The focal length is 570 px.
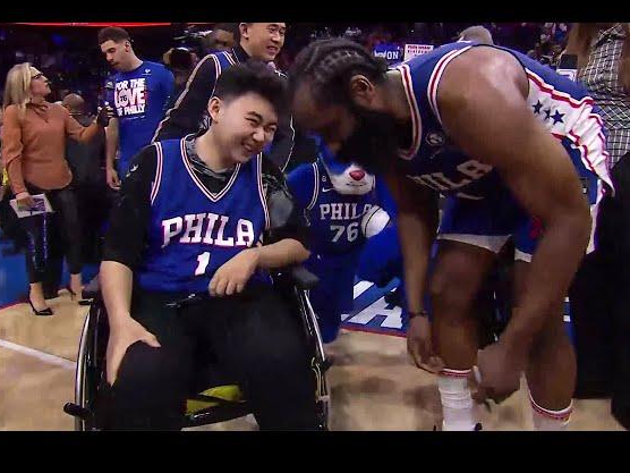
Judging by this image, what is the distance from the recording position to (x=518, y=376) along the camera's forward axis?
1000 millimetres

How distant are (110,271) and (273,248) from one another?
13.5 inches

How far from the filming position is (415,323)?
1281mm

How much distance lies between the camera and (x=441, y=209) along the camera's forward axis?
51.9 inches

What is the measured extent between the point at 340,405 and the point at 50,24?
1.26m

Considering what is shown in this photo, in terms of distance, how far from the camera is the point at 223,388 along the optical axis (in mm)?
1219

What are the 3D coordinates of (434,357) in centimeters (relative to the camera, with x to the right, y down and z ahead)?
(27, 28, 130)

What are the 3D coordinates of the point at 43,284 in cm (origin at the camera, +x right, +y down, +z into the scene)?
(-116, 20, 247)

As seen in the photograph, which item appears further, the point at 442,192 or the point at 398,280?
the point at 398,280

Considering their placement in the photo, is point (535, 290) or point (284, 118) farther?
point (284, 118)

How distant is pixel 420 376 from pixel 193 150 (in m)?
1.03

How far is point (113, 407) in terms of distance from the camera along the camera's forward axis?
3.60 feet

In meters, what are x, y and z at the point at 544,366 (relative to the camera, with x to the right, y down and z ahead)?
(0.49, 0.28, 1.21)

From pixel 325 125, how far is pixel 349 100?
72mm

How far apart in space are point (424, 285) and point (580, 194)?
0.46 meters

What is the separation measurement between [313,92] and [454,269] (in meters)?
0.50

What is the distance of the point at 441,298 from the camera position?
49.6 inches

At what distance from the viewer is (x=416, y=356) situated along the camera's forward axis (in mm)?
1307

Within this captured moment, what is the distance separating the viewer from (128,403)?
109cm

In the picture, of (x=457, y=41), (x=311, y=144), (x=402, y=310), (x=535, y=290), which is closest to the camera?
(x=535, y=290)

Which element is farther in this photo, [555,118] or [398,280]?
[398,280]

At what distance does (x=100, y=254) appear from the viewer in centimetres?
137

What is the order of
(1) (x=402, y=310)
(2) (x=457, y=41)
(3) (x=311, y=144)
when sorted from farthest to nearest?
(1) (x=402, y=310) > (3) (x=311, y=144) > (2) (x=457, y=41)
